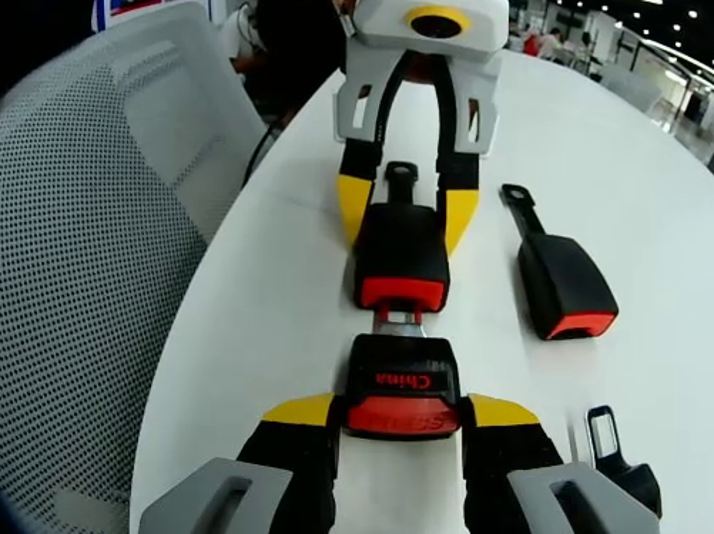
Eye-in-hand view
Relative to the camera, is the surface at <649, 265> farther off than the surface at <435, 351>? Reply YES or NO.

YES

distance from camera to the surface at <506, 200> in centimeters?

23.5 centimetres

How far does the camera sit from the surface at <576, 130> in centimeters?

38.6 centimetres

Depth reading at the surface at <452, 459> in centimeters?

11.8 centimetres

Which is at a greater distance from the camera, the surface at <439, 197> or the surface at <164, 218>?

The surface at <164, 218>

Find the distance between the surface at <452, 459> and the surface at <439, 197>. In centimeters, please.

15.2 centimetres

